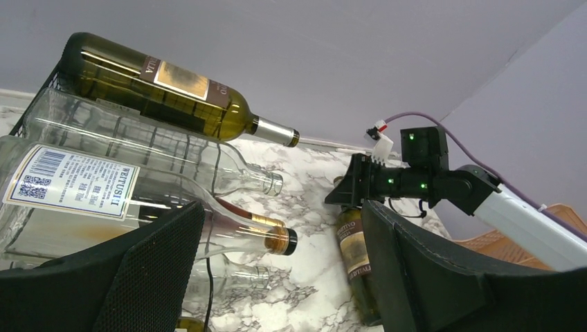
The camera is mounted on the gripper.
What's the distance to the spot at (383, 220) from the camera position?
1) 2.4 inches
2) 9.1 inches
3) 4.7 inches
3
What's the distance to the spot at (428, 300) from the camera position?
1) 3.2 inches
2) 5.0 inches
1
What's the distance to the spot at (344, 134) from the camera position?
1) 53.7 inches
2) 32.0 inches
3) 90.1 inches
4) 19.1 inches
2
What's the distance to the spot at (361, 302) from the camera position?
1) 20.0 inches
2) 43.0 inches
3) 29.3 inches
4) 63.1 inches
1
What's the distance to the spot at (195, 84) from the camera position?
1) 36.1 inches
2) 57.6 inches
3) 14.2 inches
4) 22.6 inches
3
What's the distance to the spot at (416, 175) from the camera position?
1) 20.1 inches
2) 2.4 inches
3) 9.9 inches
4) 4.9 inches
1
